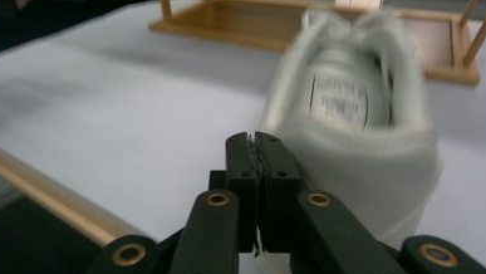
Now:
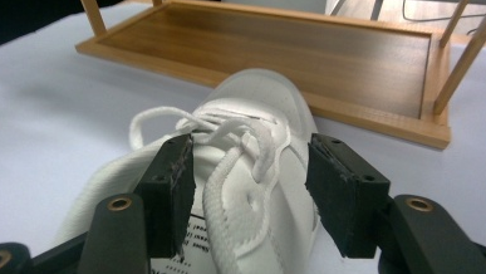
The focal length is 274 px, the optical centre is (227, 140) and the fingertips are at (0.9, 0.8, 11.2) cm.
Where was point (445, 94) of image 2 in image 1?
[471, 52]
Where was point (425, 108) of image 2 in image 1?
[456, 60]
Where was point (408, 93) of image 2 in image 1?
[440, 54]
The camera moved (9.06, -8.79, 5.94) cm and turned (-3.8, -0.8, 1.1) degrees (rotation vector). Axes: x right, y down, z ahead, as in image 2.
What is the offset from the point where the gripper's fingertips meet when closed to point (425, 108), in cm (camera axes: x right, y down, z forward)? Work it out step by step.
Same point in image 1: (456, 60)
Lens distortion: small
Without the rotation = (456, 60) rotated by (3.8, 0.8, -1.1) degrees = (466, 34)
Disparity in y = 34 − 108 = -74 px
Pixels from centre = 34 − 140 = -106 px
Depth = (focal length × move down − pixels from centre × move ahead) ÷ disparity = (274 × (-8.79) − (-106) × 5.94) ÷ (-74) = (-2408.46 − (-629.64)) ÷ (-74) = -1778.82 ÷ (-74) = 24.0 cm
Right of the camera ≈ 17.5 cm
Down from the camera ≈ -2.8 cm
Offset = (right, down, depth) − fingertips = (17.5, -2.8, 24.0) − (0.9, 0.8, 11.2) = (16.6, -3.6, 12.8) cm
Between the fingers? no
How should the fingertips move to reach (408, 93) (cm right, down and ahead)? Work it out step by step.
Same point in image 1: (440, 54)
Lens distortion: small
Without the rotation = (440, 54) rotated by (3.8, 0.8, -1.1) degrees = (450, 28)
Disparity in y = 28 − 93 = -65 px
Pixels from centre = 28 − 140 = -112 px
Depth = (focal length × move down − pixels from centre × move ahead) ÷ disparity = (274 × (-8.79) − (-112) × 5.94) ÷ (-65) = (-2408.46 − (-665.28)) ÷ (-65) = -1743.18 ÷ (-65) = 26.8 cm
Right of the camera ≈ 18.0 cm
Down from the camera ≈ -4.6 cm
Offset = (right, down, depth) − fingertips = (18.0, -4.6, 26.8) − (0.9, 0.8, 11.2) = (17.1, -5.4, 15.6) cm
Between the fingers? no
